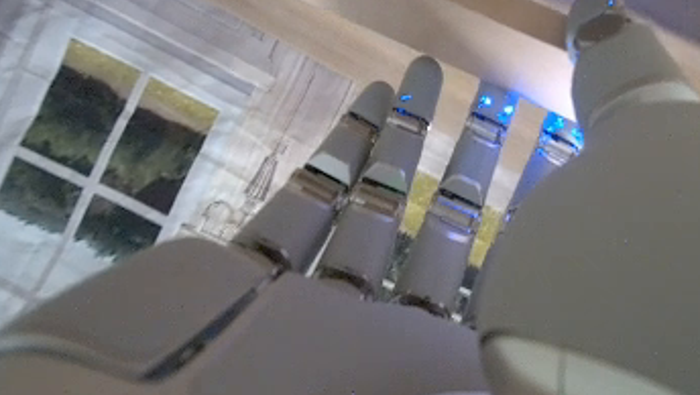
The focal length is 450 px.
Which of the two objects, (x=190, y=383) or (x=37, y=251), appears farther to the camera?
(x=37, y=251)

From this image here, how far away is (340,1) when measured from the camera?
0.150 m

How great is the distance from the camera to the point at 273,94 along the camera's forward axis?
1.798ft

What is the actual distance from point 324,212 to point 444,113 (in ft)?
1.115

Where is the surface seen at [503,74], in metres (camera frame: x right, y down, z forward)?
(0.049, -0.036, 0.136)

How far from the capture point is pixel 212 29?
0.558 m

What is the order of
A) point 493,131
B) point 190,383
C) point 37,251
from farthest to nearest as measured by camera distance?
1. point 37,251
2. point 493,131
3. point 190,383

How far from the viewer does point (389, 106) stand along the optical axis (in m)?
0.149

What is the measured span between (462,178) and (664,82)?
7.0cm

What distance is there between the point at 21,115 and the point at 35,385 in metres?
0.612

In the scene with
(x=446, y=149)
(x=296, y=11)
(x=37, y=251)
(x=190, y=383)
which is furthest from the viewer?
(x=37, y=251)

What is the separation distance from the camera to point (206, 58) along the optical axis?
0.559m

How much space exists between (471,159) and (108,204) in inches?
20.40

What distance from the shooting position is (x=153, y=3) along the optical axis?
1.855 feet

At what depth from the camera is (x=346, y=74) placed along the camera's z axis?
514 mm

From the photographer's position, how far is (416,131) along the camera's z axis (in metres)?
0.144

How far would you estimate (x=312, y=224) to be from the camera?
0.384ft

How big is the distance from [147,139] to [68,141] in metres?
0.079

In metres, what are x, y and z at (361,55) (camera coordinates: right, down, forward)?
(0.013, -0.116, 0.410)

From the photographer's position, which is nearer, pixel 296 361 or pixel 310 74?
pixel 296 361

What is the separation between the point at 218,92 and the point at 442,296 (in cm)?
48.7

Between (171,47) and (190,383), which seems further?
(171,47)

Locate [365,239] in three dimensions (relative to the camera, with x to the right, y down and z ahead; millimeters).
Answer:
(5, 10, 119)
